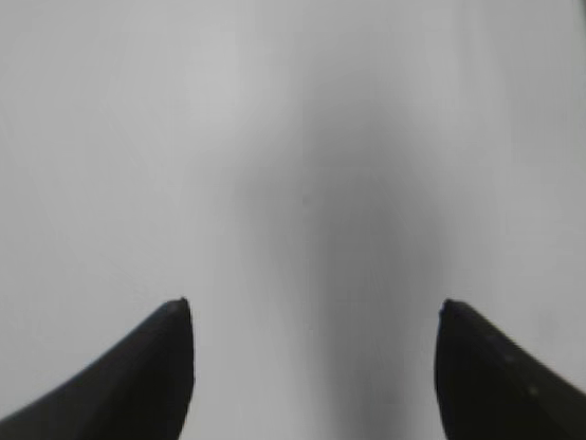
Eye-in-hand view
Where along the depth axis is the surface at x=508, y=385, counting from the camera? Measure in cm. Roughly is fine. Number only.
8
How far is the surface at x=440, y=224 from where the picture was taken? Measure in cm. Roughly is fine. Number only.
33
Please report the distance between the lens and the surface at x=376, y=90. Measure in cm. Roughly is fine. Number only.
31
